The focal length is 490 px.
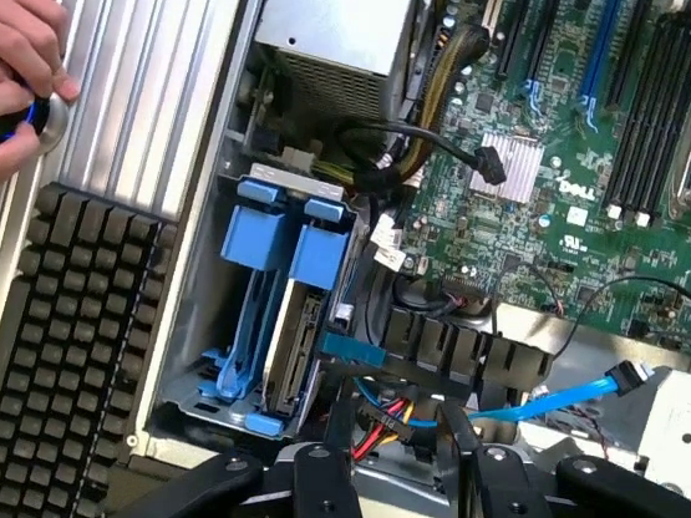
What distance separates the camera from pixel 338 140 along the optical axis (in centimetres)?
31.8

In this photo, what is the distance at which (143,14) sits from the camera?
0.402 meters

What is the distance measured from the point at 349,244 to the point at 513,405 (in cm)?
14.3

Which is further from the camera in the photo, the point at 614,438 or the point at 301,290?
the point at 614,438

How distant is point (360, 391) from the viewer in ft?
0.923

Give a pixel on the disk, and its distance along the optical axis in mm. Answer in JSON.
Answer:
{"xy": [294, 299], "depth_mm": 236}

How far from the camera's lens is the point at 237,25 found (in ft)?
0.717

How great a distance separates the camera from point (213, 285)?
0.261 metres

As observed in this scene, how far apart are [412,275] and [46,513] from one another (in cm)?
33.1

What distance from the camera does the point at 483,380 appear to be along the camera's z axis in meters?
0.285

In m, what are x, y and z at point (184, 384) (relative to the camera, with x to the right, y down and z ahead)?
(-0.085, 0.066, 0.258)

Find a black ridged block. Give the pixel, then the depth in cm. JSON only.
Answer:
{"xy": [74, 334], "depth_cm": 36.9}

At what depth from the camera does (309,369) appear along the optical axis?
23.9 cm

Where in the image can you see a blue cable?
(558,402)

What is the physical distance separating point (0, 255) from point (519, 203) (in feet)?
1.375

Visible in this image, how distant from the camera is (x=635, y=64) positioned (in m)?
0.350

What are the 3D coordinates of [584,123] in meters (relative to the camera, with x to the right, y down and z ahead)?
(0.174, -0.098, 0.353)

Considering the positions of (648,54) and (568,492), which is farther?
(648,54)

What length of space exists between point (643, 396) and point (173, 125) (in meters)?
0.385

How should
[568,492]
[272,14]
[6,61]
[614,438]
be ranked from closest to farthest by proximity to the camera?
[568,492]
[272,14]
[614,438]
[6,61]
